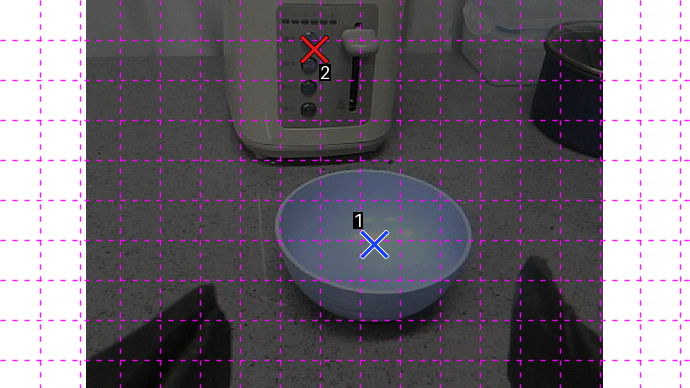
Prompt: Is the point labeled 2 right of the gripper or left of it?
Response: left

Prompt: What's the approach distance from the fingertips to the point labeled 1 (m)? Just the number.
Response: 0.316

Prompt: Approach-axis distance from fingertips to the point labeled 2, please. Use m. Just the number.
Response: 0.394

